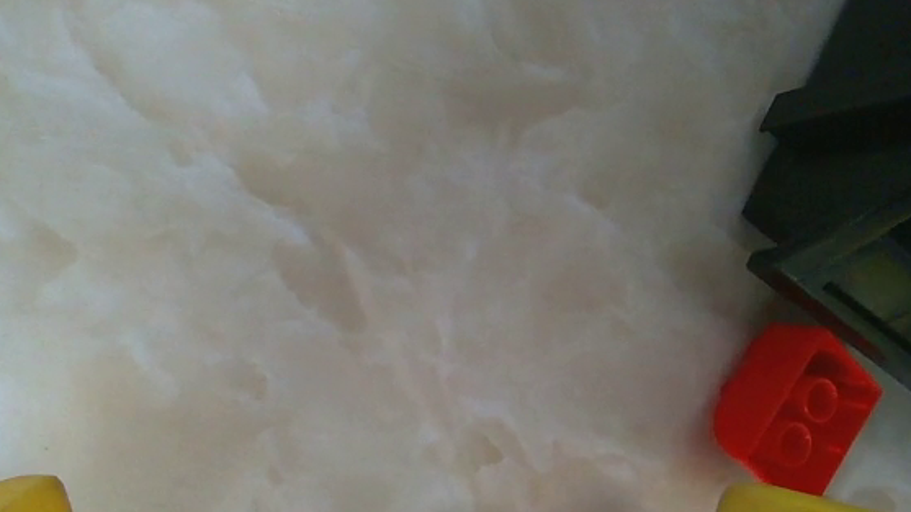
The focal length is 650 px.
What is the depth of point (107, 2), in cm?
14.8
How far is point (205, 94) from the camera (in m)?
0.15
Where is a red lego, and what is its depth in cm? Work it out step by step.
Pixel: (798, 399)
Edges: (753, 473), (834, 337)
Span in the image = sqrt((834 - 753)^2 + (473 - 337)^2) = 158 px
Actual span ≈ 4.7 cm
Depth = focal length * actual span / span in the image = 650 * 4.7 / 158 = 19.3 cm
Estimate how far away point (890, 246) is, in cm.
16.3
